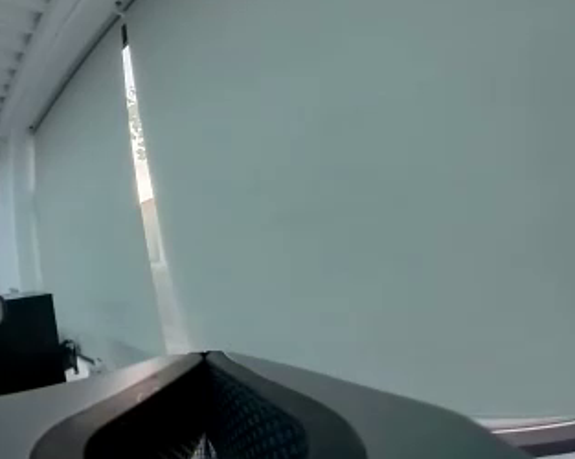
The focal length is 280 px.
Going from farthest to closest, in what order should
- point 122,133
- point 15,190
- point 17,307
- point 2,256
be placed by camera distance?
point 2,256 → point 15,190 → point 122,133 → point 17,307

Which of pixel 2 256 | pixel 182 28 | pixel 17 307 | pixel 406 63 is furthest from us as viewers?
pixel 2 256

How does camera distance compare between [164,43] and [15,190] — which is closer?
[164,43]

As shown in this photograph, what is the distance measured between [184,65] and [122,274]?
1.046m

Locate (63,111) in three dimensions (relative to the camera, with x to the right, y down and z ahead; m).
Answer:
(-1.581, -0.883, 1.474)

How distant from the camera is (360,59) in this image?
27.01 inches

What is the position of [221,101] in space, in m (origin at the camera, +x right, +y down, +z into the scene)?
(-0.214, -0.448, 0.893)

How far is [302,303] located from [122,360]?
3.847ft

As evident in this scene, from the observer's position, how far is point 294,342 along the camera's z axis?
84.5 cm

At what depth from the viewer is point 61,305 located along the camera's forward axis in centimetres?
163.7

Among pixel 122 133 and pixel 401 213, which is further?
pixel 122 133

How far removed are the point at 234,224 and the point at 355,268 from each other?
1.337ft

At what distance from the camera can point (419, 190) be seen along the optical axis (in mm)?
660

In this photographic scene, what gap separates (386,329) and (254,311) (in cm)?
40.8

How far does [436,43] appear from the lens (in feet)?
1.965

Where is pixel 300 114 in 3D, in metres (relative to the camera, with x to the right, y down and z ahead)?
(0.047, -0.328, 0.778)

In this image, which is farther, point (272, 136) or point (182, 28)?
point (182, 28)

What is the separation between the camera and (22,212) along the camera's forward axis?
1.765 m

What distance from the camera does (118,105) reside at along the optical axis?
116.2 centimetres

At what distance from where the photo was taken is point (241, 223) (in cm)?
90.0

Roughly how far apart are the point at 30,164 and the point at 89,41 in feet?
4.803

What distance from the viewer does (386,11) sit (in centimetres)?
63.6

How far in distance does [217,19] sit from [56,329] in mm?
1419
